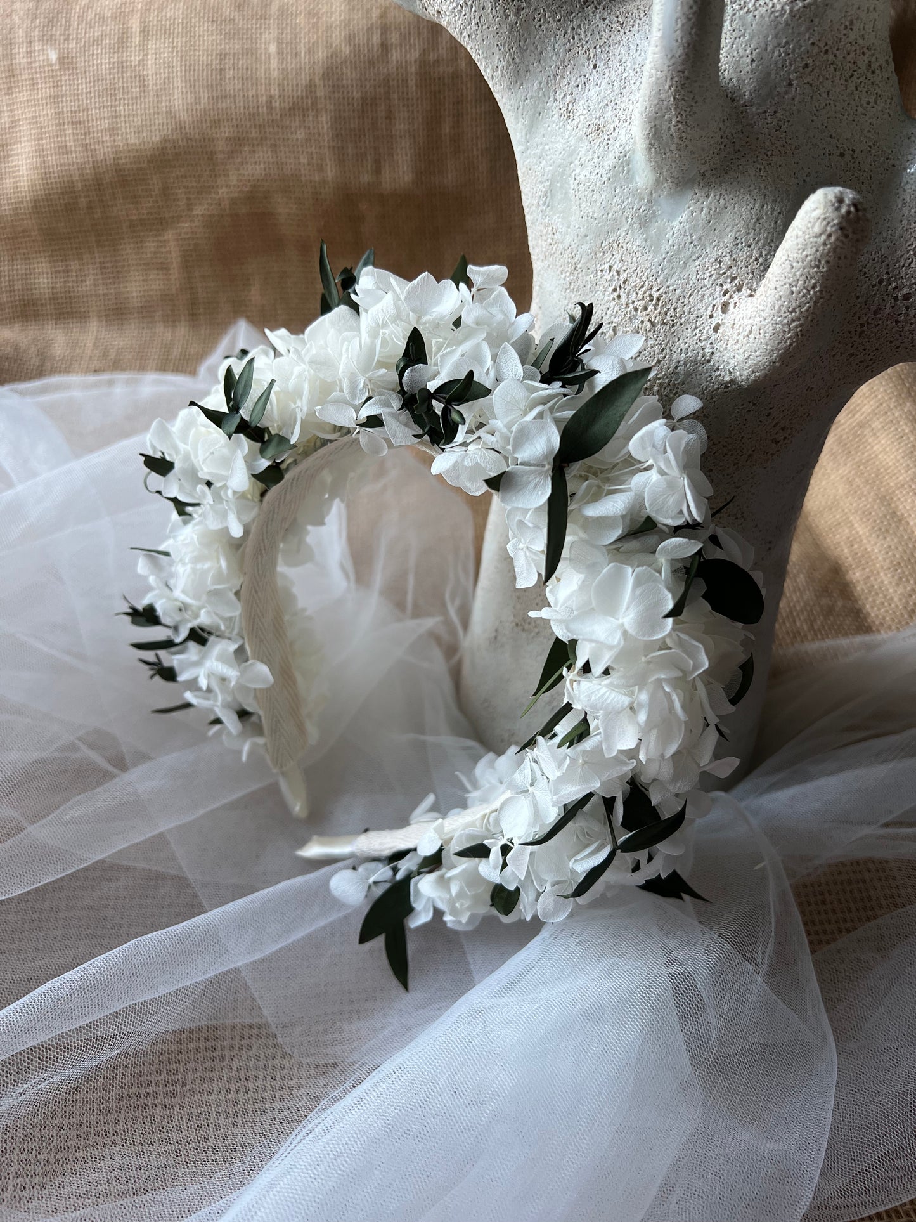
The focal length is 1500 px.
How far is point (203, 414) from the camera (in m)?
0.460
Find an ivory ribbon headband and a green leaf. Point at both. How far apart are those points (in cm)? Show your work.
Ivory ribbon headband: pixel (566, 538), depth ≈ 39.7 cm
Green leaf: pixel (556, 520), depth ≈ 38.3 cm
Difference across the image ≈ 0.5 cm
Depth difference = 39.7 - 38.3 = 1.4 cm
Total distance = sqrt(difference across the image^2 + depth difference^2) = sqrt(0.5^2 + 1.4^2) = 1.5 cm
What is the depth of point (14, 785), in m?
0.490
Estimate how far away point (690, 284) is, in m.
0.402
